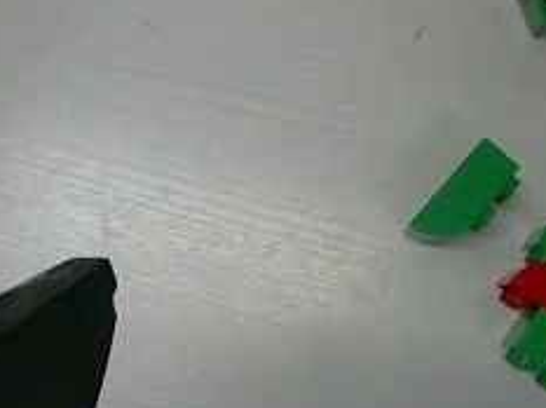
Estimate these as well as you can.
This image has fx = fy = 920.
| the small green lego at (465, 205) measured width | 23 mm |
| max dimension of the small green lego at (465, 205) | 45 mm |
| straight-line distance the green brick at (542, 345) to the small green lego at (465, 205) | 62 mm |
